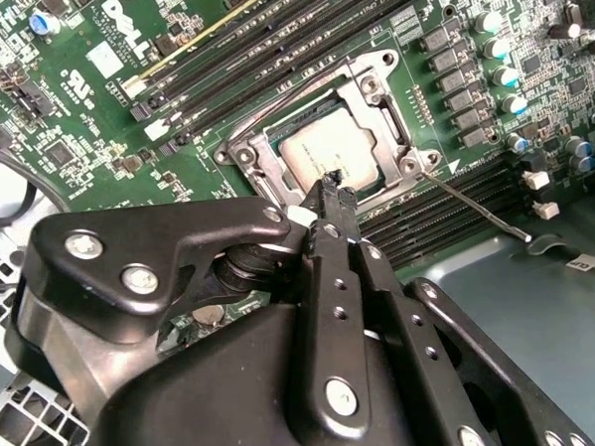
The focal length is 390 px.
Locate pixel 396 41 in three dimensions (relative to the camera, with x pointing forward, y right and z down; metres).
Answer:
(0.180, 0.046, -0.084)

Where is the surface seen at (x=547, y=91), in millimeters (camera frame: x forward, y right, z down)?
(190, 123, -64)

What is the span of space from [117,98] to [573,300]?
9.30 inches

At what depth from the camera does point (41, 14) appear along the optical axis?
171 millimetres

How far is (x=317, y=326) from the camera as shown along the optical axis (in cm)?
7.7

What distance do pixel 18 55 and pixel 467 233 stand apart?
0.248 m

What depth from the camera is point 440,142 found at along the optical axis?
20.2cm

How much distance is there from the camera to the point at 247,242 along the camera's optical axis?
0.106 metres

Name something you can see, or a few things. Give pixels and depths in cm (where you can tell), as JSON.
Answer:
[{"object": "cpu cover", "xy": [373, 97], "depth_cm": 18.9}, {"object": "thin locking lever", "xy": [476, 204]}]

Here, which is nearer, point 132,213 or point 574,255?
point 132,213

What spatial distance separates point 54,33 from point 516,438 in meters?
0.228

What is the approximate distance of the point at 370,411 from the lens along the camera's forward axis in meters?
0.064

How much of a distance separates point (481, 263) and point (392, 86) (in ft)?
0.372

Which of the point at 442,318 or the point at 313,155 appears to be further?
the point at 313,155

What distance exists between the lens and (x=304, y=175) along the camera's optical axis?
0.203 meters

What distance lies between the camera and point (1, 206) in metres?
0.232

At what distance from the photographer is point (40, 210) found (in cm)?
23.3

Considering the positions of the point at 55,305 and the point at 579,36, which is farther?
the point at 579,36
